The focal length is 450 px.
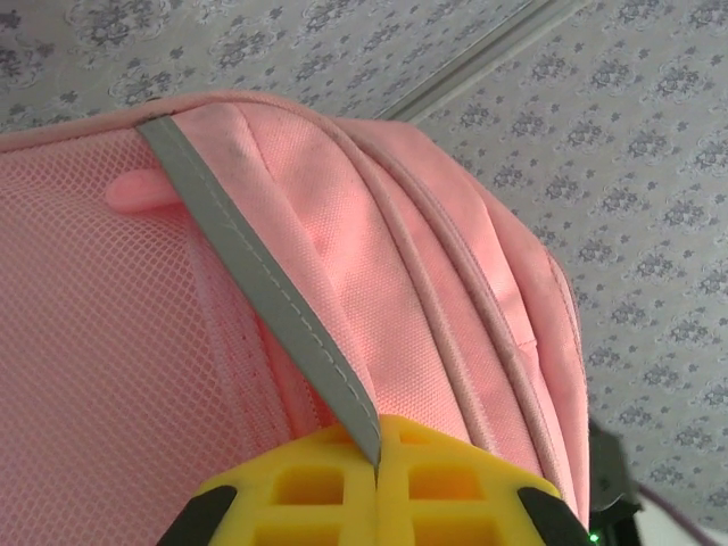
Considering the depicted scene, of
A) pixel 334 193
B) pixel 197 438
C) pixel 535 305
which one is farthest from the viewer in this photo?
pixel 535 305

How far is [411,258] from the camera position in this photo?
0.131m

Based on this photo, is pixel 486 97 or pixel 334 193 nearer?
pixel 334 193

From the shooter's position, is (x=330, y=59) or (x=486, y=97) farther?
(x=486, y=97)

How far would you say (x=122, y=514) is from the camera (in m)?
0.095

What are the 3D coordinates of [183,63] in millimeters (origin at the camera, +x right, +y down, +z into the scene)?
(-155, -175, 368)

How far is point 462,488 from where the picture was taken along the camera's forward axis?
71 millimetres

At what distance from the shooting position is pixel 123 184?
0.341 ft

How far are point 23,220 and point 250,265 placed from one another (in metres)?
0.063

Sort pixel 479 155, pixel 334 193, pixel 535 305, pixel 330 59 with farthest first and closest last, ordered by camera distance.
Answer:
1. pixel 479 155
2. pixel 330 59
3. pixel 535 305
4. pixel 334 193

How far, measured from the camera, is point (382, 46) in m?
0.531

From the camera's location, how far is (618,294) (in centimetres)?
72.0

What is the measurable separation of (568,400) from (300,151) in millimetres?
134

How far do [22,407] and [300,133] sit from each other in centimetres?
9.3

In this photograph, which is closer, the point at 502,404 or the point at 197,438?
the point at 197,438

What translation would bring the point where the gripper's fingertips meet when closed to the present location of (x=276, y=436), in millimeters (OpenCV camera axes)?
(-22, 1, 7)

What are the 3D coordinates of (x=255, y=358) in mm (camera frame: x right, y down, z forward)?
(-26, 19, 102)

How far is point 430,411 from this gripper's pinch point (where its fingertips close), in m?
0.030

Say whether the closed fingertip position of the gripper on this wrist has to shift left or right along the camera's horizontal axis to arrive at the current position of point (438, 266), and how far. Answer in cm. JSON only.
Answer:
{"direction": "right", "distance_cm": 2.0}

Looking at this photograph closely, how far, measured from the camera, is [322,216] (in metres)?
0.119

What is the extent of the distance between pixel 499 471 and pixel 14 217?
0.116 metres

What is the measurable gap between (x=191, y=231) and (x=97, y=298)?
0.026 m

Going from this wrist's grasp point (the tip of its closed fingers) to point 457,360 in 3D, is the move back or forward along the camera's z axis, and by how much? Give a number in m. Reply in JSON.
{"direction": "forward", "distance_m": 0.034}

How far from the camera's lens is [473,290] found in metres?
0.144

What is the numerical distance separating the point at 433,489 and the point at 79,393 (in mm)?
80

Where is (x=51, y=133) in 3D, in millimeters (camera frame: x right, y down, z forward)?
(-76, -34, 106)

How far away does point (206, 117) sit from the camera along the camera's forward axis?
4.34 inches
